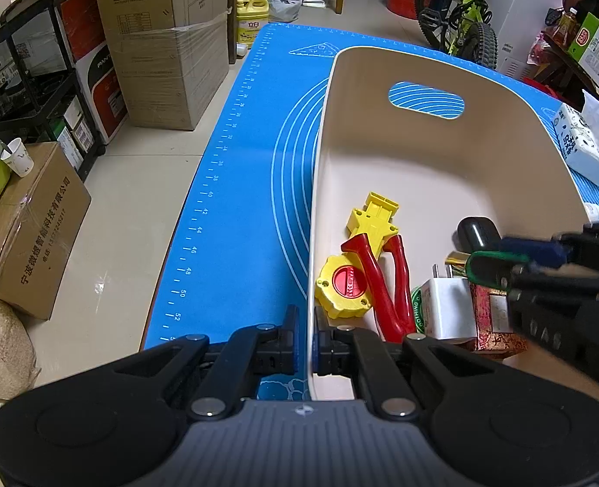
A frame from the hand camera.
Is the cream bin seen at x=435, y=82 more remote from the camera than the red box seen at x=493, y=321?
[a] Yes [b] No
[a]
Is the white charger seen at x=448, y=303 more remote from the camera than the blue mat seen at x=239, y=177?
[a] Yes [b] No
[b]
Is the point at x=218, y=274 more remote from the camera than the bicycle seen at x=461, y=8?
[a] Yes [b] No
[b]
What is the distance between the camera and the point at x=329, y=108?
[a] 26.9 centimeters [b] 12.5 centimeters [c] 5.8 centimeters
[a]
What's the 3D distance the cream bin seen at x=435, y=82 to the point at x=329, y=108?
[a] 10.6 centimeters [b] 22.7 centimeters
[a]
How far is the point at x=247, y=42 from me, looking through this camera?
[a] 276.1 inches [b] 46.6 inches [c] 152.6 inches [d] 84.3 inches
[b]
